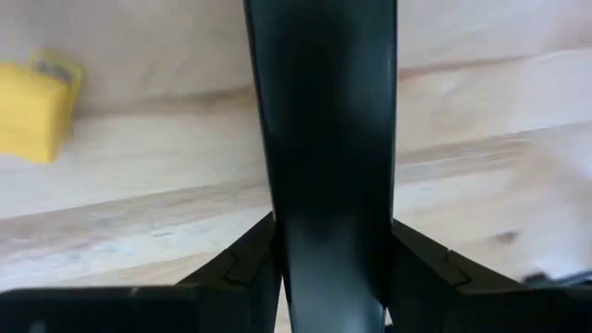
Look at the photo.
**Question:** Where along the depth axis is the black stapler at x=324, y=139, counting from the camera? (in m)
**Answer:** About 0.070 meters.

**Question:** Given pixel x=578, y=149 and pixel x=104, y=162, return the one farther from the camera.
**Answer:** Pixel x=578, y=149.

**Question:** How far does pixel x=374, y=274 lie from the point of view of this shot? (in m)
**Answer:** About 0.085 meters.

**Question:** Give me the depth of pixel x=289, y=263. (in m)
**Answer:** About 0.084 meters.

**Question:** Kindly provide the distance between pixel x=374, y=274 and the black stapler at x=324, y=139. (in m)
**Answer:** About 0.042 meters.

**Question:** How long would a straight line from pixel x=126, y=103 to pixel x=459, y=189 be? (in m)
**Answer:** About 0.198 meters.

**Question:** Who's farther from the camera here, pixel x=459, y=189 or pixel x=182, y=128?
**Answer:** Pixel x=459, y=189.

